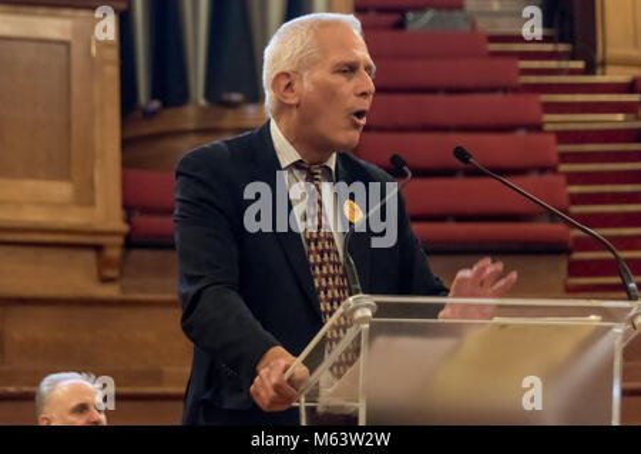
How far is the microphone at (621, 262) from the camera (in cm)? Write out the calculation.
Edges: (458, 145), (639, 293)
Physical size across the view ≈ 36.7 cm
Size in the image = sqrt((639 - 458)^2 + (293 - 145)^2) = 234 px
Focal length ≈ 3840 px
Depth = focal length * physical size / size in the image = 3840 * 36.7 / 234 = 602.3 cm
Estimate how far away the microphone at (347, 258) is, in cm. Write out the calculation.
Edges: (406, 160), (350, 287)
Physical size across the view ≈ 21.9 cm
Size in the image = sqrt((406 - 350)^2 + (287 - 160)^2) = 139 px
Depth = focal length * physical size / size in the image = 3840 * 21.9 / 139 = 605.0 cm
